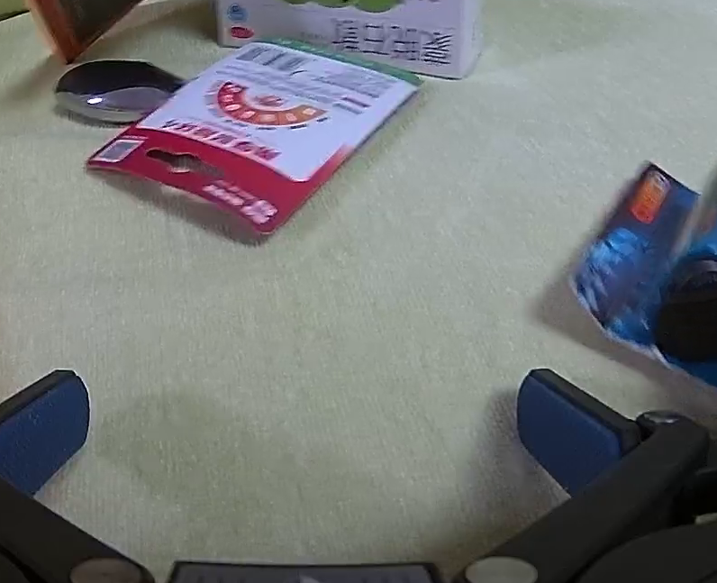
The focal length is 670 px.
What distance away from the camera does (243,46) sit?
277 mm

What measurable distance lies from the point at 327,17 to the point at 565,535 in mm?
259

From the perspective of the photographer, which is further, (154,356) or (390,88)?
(390,88)

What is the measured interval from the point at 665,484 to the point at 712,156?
0.653 ft

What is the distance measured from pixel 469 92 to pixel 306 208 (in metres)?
0.100

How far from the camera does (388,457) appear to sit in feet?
0.491

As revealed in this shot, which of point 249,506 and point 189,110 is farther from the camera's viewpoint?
point 189,110

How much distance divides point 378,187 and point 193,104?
0.078 metres

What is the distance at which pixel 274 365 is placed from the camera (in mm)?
168

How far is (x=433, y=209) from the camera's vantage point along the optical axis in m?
0.212

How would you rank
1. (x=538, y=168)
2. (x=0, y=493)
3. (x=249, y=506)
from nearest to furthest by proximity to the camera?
(x=0, y=493), (x=249, y=506), (x=538, y=168)

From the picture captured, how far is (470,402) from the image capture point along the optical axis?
0.524 ft

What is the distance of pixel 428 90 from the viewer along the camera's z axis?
0.268 meters

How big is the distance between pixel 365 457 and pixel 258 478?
2.4 centimetres

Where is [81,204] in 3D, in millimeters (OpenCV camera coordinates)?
(-94, -28, 213)

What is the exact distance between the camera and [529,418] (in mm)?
143

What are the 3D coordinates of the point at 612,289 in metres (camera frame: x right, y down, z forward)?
(0.069, 0.001, 0.174)

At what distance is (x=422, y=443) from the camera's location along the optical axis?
152 mm

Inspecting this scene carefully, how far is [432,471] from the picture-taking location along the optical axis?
0.483ft

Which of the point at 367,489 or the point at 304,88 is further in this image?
the point at 304,88

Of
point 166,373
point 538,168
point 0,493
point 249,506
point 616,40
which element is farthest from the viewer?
point 616,40

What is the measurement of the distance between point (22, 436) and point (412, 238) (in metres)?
0.128

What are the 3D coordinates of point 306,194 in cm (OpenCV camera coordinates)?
(-1.6, -3.0, 20.6)
